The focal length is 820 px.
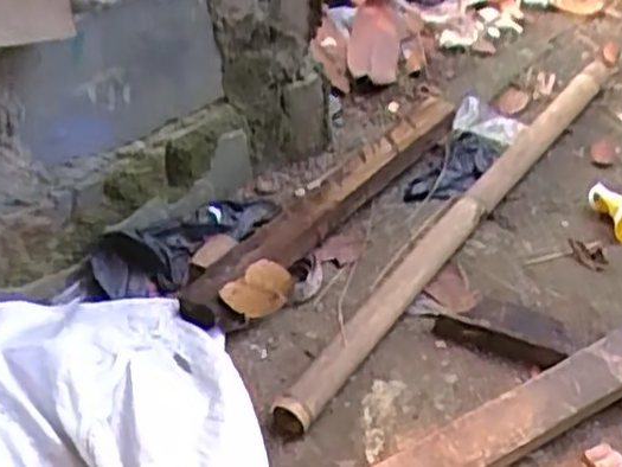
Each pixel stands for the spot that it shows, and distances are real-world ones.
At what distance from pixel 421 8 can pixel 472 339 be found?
1.097m

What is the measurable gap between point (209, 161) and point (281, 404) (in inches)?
17.30

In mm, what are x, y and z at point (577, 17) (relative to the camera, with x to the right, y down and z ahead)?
(637, -517, 1984)

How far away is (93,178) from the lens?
1.128 metres

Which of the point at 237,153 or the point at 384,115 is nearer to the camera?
the point at 237,153

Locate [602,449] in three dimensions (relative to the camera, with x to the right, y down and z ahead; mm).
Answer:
(343, 255, 979)

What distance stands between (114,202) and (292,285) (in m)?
0.281

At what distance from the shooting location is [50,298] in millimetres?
1102

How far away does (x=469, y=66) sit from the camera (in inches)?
69.99

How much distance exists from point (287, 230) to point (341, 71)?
2.140ft

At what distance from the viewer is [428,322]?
115.0 centimetres

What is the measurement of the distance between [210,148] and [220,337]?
1.053 ft

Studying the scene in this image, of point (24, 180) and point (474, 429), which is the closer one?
point (474, 429)

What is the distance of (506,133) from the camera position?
1.561 m

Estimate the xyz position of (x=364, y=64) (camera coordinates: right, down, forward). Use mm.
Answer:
(121, -384, 1874)

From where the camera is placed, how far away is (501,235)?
1337mm

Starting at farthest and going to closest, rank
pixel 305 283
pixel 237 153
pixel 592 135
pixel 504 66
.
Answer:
1. pixel 504 66
2. pixel 592 135
3. pixel 237 153
4. pixel 305 283

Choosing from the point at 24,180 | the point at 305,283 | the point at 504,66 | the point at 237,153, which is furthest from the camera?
the point at 504,66

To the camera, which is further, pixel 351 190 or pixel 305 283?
pixel 351 190

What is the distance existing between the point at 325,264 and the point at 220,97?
312 mm

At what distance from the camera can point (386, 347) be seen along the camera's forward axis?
43.69 inches

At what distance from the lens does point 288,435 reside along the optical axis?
970 millimetres

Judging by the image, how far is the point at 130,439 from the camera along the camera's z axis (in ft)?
2.772
